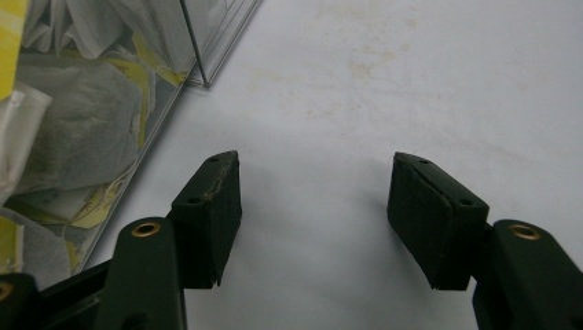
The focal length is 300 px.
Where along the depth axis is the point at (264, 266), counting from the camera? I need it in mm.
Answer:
100
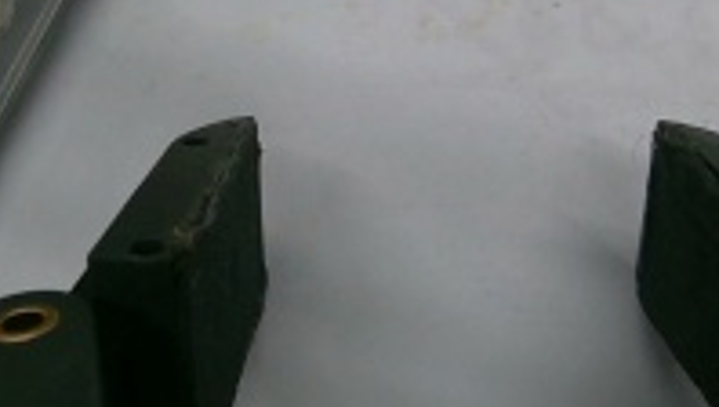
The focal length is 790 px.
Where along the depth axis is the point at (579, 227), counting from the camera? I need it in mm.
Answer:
114
